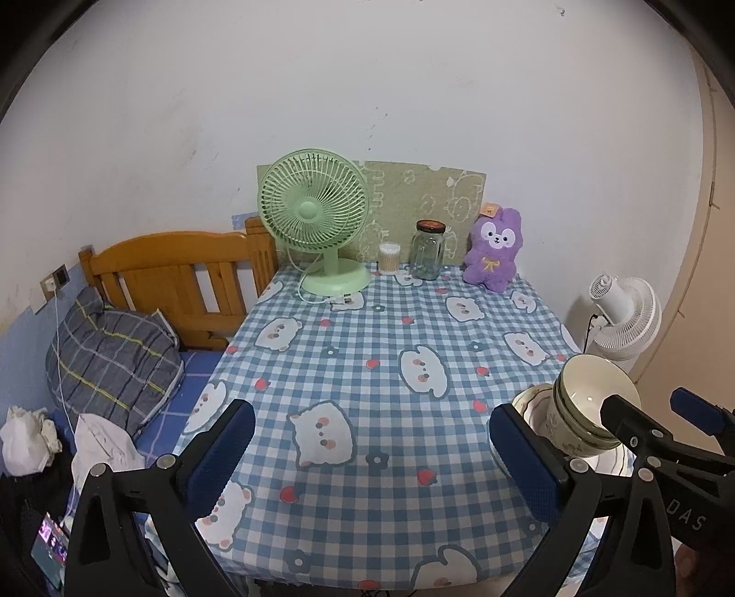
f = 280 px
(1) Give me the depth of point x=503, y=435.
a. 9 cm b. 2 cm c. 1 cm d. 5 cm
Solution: a
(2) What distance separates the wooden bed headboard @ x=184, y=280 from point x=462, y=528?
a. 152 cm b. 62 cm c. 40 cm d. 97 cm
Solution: d
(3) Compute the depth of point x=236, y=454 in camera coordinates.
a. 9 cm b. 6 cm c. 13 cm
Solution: a
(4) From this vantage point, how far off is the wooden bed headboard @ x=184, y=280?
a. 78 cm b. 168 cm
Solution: a
